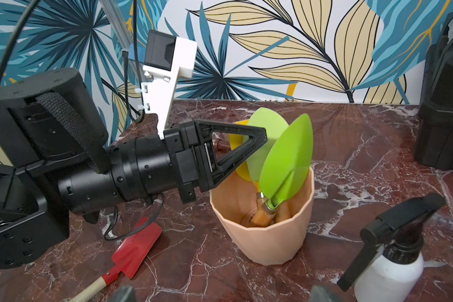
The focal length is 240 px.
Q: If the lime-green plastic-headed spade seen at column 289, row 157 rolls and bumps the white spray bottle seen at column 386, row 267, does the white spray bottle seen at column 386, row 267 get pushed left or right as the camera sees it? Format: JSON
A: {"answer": "right"}
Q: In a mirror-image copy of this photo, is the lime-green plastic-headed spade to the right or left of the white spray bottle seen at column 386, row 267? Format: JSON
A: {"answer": "right"}
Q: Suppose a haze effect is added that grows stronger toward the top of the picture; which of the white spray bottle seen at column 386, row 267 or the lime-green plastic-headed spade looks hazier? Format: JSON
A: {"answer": "the lime-green plastic-headed spade"}
